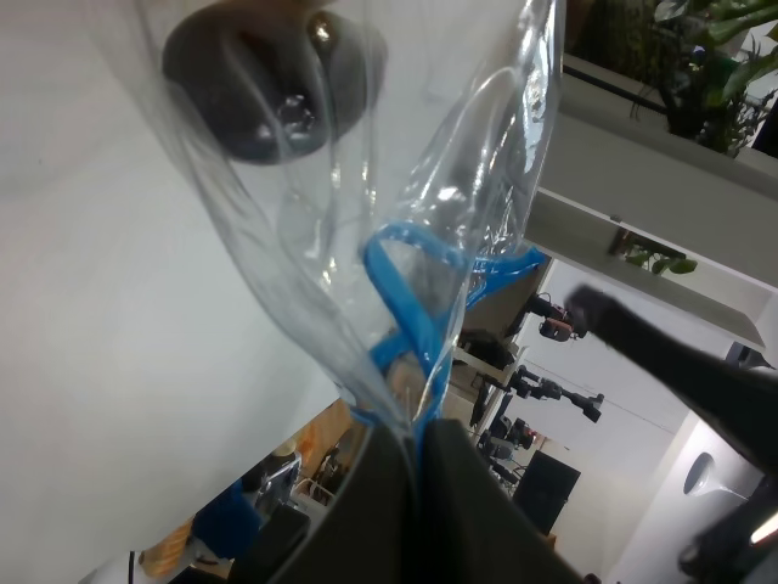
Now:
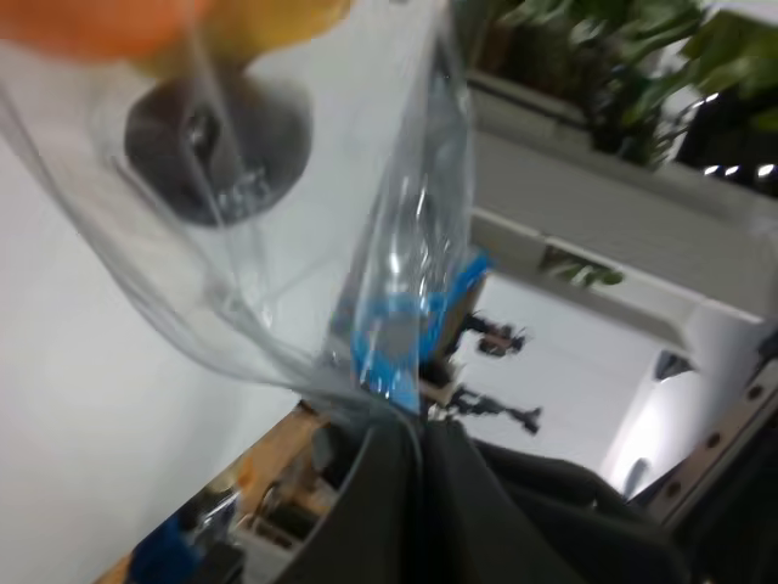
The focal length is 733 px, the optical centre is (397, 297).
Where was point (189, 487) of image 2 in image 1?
[257, 452]
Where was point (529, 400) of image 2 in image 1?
[590, 387]
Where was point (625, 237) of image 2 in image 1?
[700, 225]
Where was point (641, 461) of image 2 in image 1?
[704, 456]
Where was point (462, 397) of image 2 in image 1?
[522, 379]
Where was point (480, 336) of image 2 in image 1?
[543, 319]
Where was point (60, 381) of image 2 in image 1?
[145, 340]
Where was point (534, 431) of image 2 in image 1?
[594, 418]
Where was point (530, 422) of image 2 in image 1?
[591, 409]
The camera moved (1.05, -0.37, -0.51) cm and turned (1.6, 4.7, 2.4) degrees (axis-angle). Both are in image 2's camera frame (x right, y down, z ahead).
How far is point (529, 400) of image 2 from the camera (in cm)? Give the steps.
Match in image 1: (590, 387)
Lens distortion: small
Without the rotation = (590, 387) rotated by (-1.6, -4.7, -2.4) degrees = (531, 399)
Disparity in x = 531 - 529 = 2 px, too small to triangulate
Depth ≈ 466.6 cm
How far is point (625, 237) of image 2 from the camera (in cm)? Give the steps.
Match in image 1: (700, 225)
Lens distortion: small
Without the rotation = (700, 225) rotated by (-1.6, -4.7, -2.4) degrees = (628, 236)
Disparity in x = 628 - 625 = 3 px, too small to triangulate
Depth ≈ 354.3 cm
